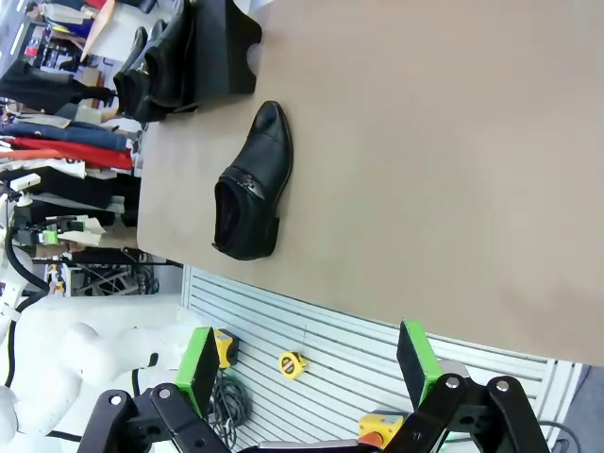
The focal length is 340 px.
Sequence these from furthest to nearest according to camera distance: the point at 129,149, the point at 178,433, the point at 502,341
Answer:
the point at 129,149, the point at 502,341, the point at 178,433

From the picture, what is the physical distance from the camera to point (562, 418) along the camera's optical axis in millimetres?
359

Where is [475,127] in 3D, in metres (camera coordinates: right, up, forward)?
(0.210, 0.129, 0.365)

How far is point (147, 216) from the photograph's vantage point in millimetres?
941

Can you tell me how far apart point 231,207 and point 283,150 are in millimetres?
125

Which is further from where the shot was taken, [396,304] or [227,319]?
[227,319]

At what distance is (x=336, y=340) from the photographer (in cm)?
65.9

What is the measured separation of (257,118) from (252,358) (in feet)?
1.882

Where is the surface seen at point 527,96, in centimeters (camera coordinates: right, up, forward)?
(26.4, 16.2, 31.8)

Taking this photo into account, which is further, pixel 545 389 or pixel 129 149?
pixel 129 149

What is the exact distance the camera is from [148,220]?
935 mm

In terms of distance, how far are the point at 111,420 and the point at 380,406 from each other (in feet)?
1.983

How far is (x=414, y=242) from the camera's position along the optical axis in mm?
418

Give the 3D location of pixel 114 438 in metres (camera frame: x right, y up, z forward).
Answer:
(-0.054, -0.059, 0.076)

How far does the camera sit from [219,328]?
91.3cm

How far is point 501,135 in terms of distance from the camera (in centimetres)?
34.3

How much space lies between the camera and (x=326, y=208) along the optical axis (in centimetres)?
51.4

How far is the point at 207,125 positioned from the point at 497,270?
0.663 metres

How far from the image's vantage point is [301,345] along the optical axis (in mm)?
719

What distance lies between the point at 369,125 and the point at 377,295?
0.238 meters

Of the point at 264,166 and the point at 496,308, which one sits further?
the point at 264,166

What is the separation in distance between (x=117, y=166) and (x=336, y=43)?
64.40 inches

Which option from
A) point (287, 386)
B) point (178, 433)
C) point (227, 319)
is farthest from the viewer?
point (227, 319)
